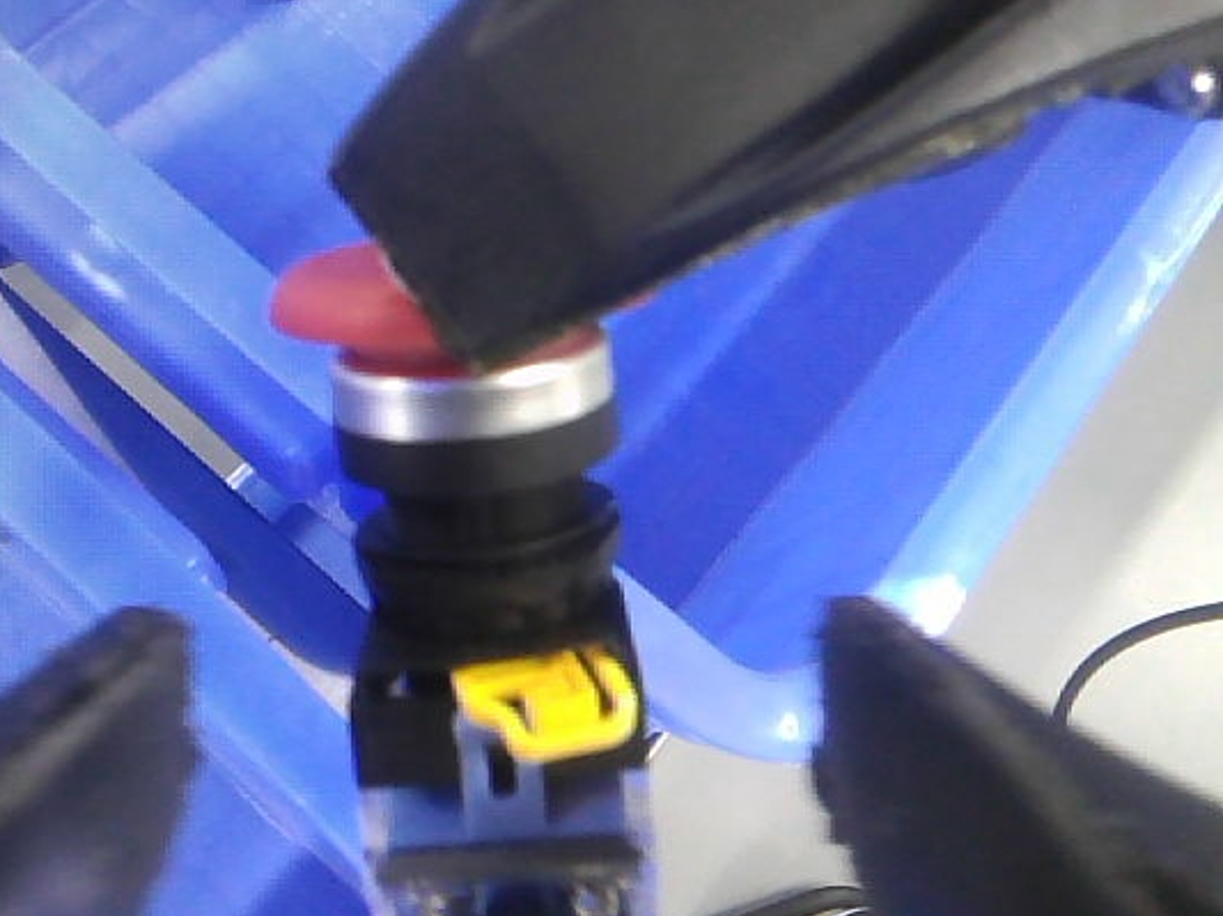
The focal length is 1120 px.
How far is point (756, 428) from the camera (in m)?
0.398
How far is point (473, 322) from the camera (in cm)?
10.1
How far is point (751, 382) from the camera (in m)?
0.405
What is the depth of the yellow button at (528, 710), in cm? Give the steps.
Actual size ≈ 1.6 cm
Edge pixels: (469, 719), (637, 694)
Apparent size = √((637 − 469)² + (719 − 694)²) = 170 px
Distance = focal length × actual size ÷ apparent size = 1120 × 1.6 ÷ 170 = 10.5 cm
